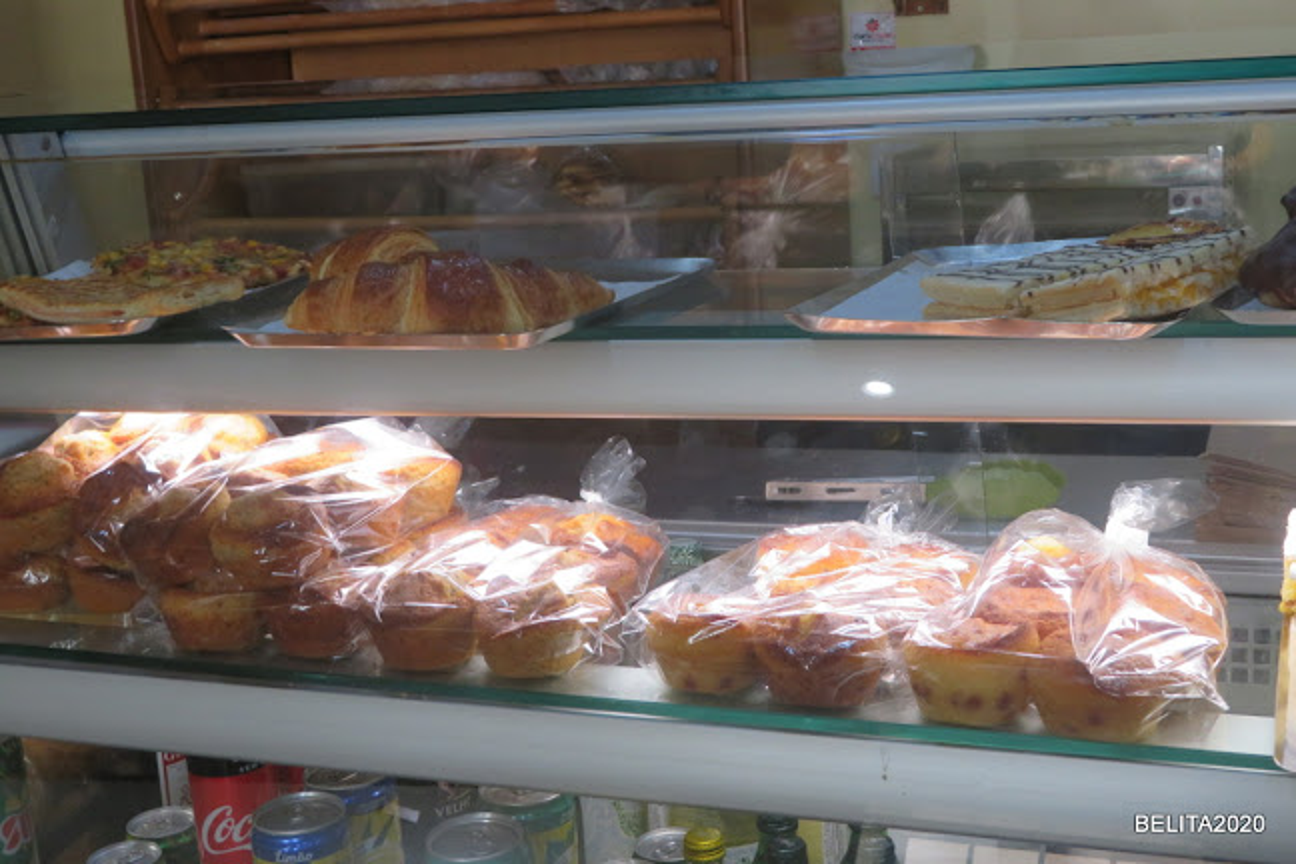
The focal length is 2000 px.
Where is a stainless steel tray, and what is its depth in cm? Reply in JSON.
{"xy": [605, 271], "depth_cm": 119.9}
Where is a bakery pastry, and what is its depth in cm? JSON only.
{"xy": [445, 297], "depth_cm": 105.9}
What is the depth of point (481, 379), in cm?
107.9
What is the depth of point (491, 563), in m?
1.159
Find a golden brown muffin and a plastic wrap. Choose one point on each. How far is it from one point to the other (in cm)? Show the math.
Golden brown muffin: at (819, 655), depth ≈ 106.0 cm
Plastic wrap: at (801, 613), depth ≈ 108.5 cm
Gap in the image plane ≈ 2.1 cm
Depth gap = 108.5 − 106.0 = 2.5 cm
Straight-line distance = √(gap in the image plane² + depth gap²) = √(2.1² + 2.5²) = 3.3 cm
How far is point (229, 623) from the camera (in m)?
1.166
